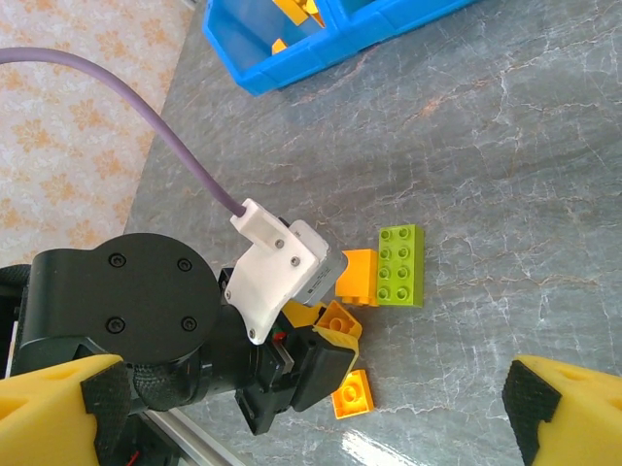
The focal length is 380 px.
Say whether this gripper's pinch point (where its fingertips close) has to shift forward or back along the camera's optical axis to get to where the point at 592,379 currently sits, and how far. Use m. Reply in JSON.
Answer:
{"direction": "back", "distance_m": 0.018}

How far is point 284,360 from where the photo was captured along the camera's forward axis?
226 millimetres

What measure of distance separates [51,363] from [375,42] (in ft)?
1.215

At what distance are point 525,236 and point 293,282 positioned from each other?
169mm

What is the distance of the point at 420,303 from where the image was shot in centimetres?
29.3

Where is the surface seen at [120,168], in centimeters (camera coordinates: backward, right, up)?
(-73.9, -38.0, 12.0)

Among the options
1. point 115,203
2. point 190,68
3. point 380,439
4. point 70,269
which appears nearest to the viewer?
point 70,269

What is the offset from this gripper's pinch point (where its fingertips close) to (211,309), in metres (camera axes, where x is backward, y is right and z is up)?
(-0.069, -0.045, 0.001)

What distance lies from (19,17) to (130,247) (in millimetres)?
693

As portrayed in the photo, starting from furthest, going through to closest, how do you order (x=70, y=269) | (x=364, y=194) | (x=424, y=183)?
1. (x=364, y=194)
2. (x=424, y=183)
3. (x=70, y=269)

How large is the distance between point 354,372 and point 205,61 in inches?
22.61

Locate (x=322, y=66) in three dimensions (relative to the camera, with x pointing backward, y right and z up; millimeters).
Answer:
(-417, 8, 180)

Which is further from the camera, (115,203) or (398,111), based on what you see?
(115,203)

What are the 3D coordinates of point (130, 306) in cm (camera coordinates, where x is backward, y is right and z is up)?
(-14.3, -7.0, -2.9)

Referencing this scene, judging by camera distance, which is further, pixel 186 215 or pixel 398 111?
pixel 186 215

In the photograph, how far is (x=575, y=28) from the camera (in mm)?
280

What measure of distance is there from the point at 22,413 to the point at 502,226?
0.284m

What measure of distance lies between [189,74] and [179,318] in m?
0.634

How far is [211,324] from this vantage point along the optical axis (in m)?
0.159

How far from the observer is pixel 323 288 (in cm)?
24.4

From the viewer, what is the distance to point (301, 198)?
0.413 metres

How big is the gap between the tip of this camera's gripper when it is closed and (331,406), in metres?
0.259

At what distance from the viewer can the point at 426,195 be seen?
1.052 feet

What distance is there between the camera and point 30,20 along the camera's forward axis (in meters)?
0.614

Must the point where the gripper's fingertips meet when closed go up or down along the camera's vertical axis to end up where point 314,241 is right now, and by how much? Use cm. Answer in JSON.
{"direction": "up", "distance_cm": 2.8}

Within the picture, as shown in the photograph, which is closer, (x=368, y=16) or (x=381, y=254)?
(x=381, y=254)

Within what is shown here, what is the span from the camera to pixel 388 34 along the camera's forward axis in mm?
364
